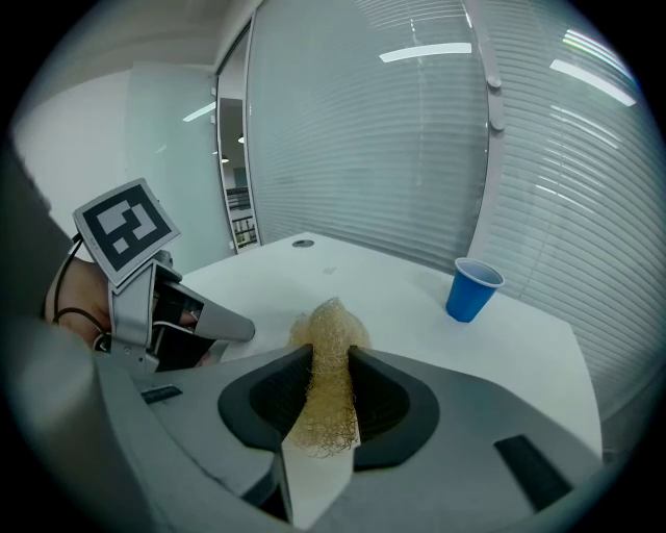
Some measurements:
Which lies at a shorter distance from the camera: the spot at (291,168) or the spot at (423,210)? -> spot at (423,210)
Between the spot at (358,149) and the spot at (393,299), which is further from where the shot was taken? -> spot at (358,149)
Where along the depth axis is the spot at (316,172), counting from the camera, in inches? Number only. -> 20.0
